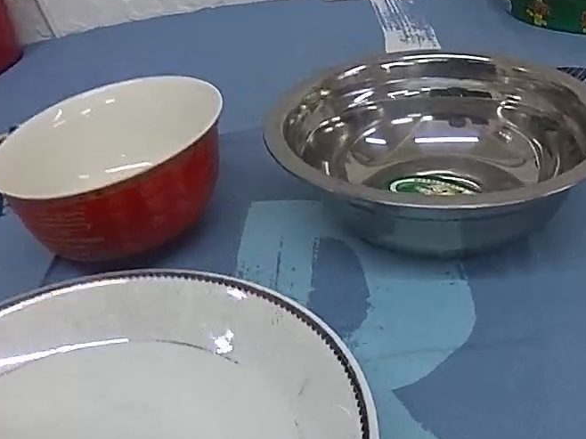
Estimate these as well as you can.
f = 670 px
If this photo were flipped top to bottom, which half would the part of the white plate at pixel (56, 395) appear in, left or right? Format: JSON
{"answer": "left"}
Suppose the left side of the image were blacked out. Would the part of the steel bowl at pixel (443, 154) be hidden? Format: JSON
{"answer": "no"}
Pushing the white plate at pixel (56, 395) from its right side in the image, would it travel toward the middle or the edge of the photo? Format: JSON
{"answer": "the edge"}
